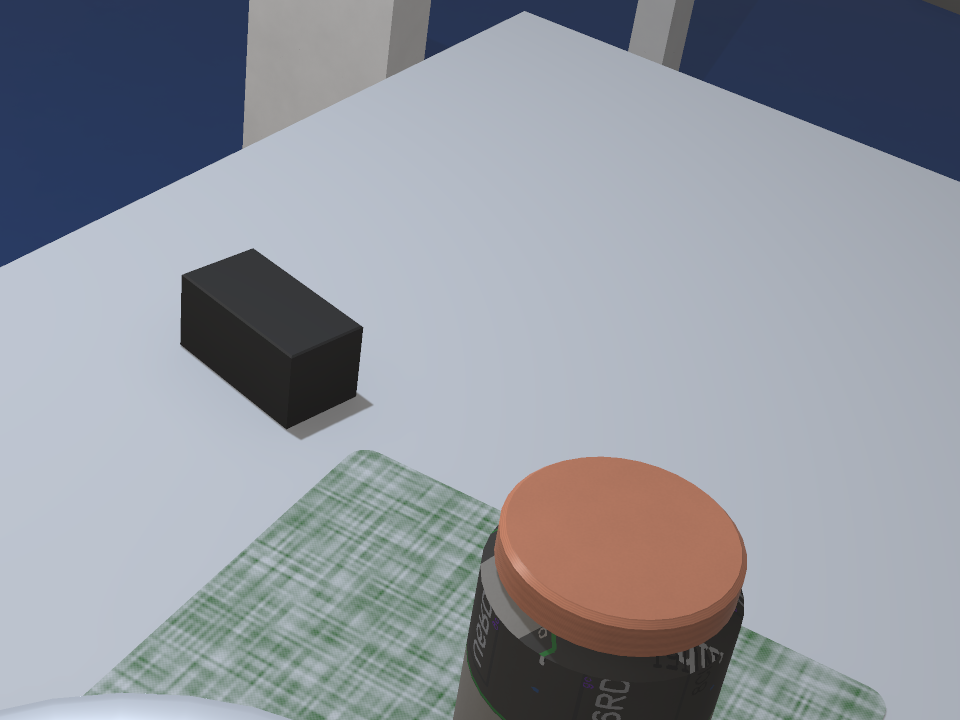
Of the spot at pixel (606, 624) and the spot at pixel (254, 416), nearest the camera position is the spot at pixel (606, 624).
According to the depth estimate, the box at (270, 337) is 0.64 metres from the camera.
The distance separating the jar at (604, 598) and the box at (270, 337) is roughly 0.25 metres.
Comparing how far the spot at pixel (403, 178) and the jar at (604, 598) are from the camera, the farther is the spot at pixel (403, 178).
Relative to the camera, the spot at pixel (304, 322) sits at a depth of 0.66 metres.
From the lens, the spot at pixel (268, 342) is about 0.64 metres away.
